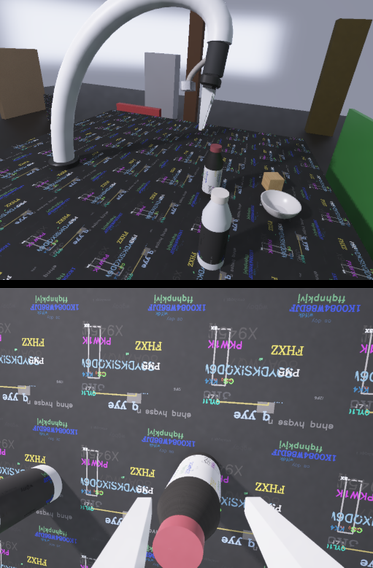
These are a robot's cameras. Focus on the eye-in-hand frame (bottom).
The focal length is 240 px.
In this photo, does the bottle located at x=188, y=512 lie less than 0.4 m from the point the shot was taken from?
yes

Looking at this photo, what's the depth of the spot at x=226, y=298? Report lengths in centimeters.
25.6 cm

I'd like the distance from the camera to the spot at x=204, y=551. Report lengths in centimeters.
29.6 cm

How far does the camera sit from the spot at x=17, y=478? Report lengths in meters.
0.264 m

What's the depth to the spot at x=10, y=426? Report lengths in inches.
12.3 in

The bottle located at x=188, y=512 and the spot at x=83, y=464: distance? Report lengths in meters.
0.203 m

